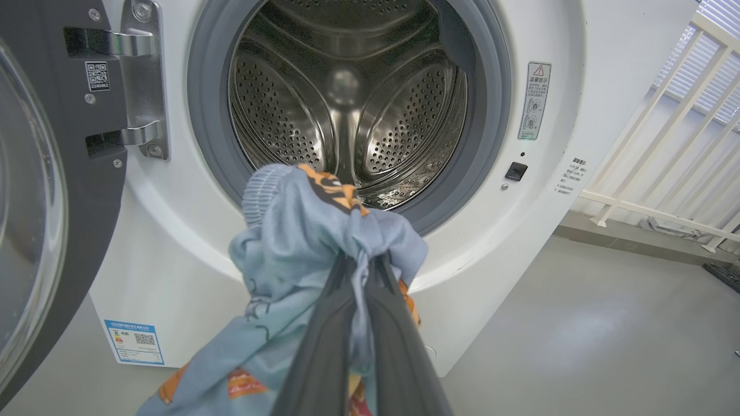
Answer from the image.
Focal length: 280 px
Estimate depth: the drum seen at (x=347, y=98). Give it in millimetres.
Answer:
575 mm.
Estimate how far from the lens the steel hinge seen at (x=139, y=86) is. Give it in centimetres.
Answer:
23.5 cm.
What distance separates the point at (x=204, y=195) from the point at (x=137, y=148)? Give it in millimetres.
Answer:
74 mm.
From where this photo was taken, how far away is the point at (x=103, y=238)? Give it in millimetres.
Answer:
229 mm.
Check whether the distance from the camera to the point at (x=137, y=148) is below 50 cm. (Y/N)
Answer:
Y.
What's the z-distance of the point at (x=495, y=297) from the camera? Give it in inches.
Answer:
16.8 in.
